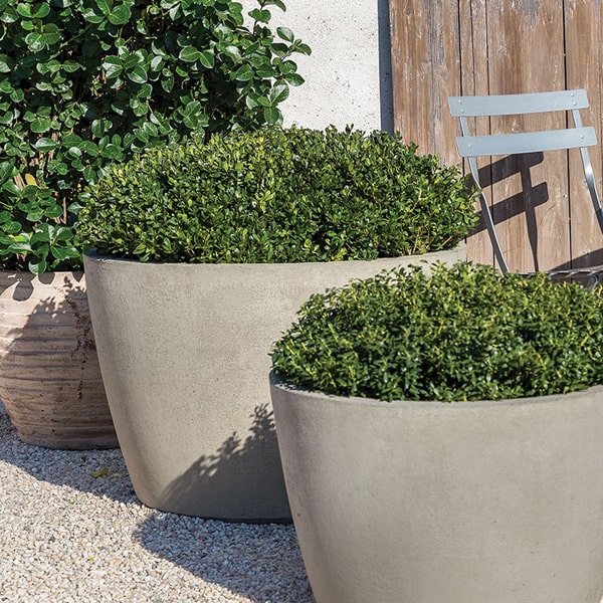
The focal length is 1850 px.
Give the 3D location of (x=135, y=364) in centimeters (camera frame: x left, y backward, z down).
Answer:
(52, -576, 20)

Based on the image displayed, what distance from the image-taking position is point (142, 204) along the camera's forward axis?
5.81m

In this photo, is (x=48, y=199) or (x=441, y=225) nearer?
(x=441, y=225)

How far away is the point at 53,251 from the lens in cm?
703

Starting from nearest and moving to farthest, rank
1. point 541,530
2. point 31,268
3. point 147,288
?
point 541,530 → point 147,288 → point 31,268

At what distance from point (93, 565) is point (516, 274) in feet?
5.20

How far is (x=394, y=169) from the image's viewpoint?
577 cm

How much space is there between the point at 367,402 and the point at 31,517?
97.4 inches

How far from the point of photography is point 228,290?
5.42 meters

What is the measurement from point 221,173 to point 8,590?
1468mm

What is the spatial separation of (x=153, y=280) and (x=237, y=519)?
2.76 feet

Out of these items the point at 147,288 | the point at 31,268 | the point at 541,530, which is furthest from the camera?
the point at 31,268

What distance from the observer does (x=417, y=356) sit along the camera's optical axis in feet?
13.5

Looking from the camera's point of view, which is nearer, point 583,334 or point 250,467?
point 583,334

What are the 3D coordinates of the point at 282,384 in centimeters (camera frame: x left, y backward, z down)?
(4, -439, 20)

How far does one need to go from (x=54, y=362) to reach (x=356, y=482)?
3.35 metres

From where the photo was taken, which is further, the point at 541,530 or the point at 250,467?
the point at 250,467

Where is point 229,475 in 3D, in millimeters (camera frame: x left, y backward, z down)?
(225, -5768, 545)

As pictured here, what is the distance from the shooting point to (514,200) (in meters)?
8.14

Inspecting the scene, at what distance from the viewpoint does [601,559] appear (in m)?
4.29

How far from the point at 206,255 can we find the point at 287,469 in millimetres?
1262

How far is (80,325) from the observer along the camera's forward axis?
7.19 meters

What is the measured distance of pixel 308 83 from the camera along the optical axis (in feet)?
26.9
